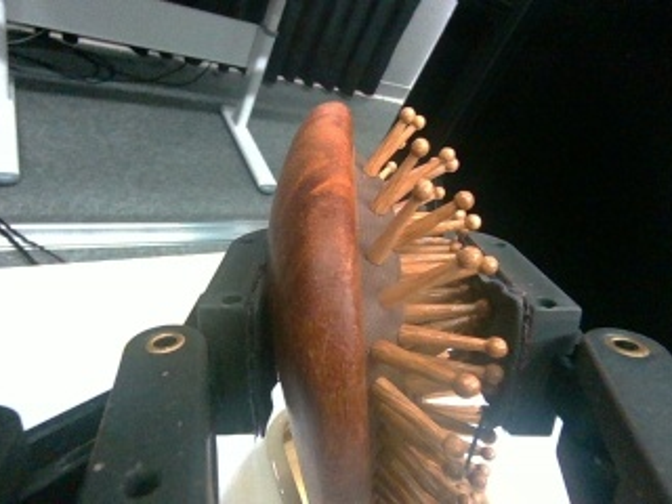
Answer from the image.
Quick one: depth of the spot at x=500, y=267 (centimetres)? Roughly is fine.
9 centimeters from the camera.
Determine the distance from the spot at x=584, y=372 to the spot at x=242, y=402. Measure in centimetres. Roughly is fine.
The distance is about 6 centimeters.
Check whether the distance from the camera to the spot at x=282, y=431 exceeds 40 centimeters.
no
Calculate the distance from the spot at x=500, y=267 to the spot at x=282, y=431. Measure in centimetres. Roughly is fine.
Close to 10 centimeters.
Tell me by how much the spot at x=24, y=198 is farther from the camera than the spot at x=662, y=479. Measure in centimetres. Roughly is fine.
By about 108 centimeters.
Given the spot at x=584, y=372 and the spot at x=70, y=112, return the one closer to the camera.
It looks like the spot at x=584, y=372 is nearer.
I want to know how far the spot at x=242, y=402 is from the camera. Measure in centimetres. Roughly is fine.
The depth is 8 centimeters.
